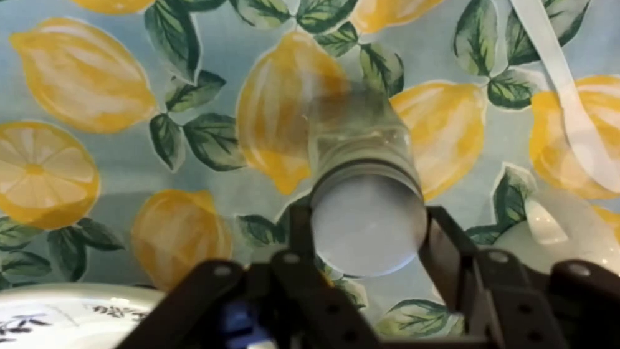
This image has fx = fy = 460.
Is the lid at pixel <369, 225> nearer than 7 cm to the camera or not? Nope.
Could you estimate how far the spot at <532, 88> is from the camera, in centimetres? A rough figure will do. 26 cm.
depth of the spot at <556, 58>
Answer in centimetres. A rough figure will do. 25 cm.
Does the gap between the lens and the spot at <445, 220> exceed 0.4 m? Nope.
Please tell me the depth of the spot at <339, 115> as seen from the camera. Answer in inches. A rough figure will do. 9 in.
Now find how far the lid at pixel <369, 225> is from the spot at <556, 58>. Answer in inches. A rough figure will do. 6 in.
